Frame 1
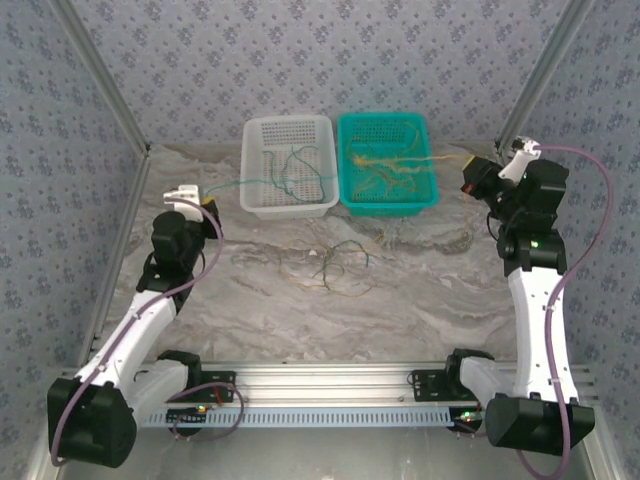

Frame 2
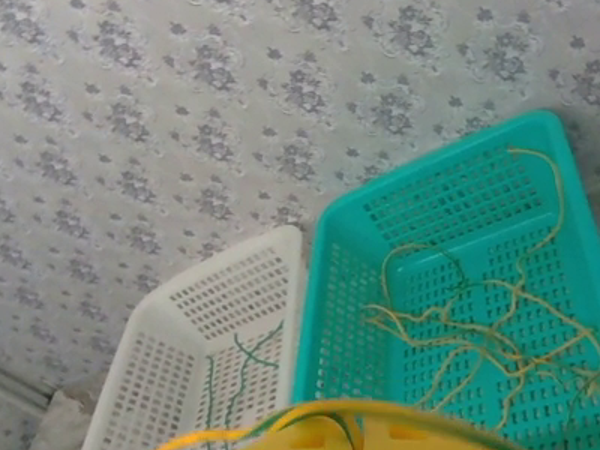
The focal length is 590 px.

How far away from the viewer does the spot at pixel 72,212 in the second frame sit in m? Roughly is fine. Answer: Roughly 0.71 m from the viewpoint.
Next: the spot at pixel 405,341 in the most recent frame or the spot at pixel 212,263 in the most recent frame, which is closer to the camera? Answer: The spot at pixel 405,341 in the most recent frame, it seems.
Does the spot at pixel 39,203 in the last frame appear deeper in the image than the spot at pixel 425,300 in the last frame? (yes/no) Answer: Yes
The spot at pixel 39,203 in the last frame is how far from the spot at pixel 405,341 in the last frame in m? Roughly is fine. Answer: Roughly 0.45 m in a straight line.
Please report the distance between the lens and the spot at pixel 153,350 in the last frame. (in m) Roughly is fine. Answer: I'd say 0.73 m.
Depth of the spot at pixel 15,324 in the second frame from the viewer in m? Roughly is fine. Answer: I'd estimate 0.89 m.
